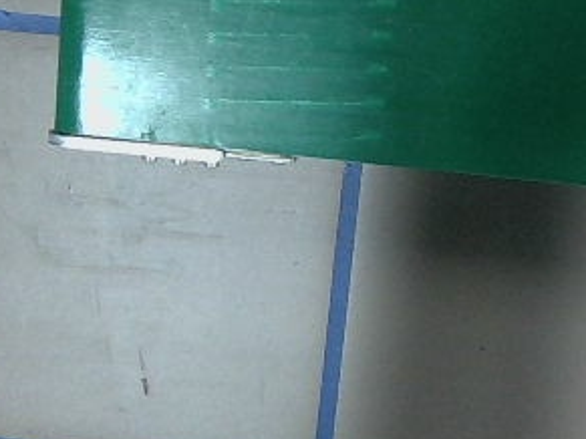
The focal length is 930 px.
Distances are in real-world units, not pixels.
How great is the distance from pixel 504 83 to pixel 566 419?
0.701 ft

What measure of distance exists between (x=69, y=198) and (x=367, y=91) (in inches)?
7.43

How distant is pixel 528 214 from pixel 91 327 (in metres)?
0.247

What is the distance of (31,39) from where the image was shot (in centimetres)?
49.4

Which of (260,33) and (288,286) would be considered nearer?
(260,33)

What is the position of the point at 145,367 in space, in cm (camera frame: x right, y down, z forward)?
(-8.1, 8.2, 53.2)

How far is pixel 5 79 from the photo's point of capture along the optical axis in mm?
500

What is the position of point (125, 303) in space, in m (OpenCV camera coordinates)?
(-0.092, 0.045, 0.524)

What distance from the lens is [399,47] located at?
16.06 inches

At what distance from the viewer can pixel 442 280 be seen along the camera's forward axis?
0.508 m

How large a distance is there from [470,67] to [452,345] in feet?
0.573

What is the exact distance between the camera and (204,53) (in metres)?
0.416

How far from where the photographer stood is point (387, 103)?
1.357 feet

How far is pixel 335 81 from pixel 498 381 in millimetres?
207

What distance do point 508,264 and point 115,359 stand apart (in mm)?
223

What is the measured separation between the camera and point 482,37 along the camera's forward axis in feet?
1.326

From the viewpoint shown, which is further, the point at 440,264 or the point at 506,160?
the point at 440,264

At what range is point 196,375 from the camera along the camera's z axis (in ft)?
1.742

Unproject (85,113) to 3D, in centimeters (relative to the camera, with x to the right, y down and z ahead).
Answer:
(-9.4, -4.8, 42.6)

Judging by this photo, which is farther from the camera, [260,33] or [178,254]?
[178,254]

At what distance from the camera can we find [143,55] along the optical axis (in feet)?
1.371
